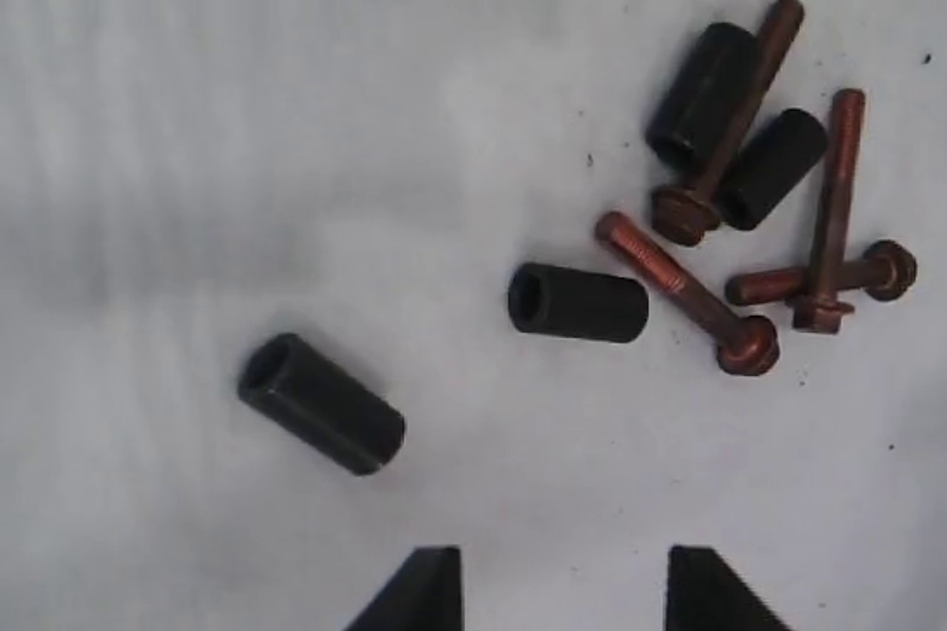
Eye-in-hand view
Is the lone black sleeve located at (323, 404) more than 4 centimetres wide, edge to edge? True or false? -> False
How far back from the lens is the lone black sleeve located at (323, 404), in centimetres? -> ~17.9 centimetres
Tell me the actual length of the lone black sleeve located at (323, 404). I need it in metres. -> ~0.037 metres
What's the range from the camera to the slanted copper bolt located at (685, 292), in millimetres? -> ~236 millimetres
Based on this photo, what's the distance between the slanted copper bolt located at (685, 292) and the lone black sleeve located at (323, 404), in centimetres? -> ~10.6 centimetres
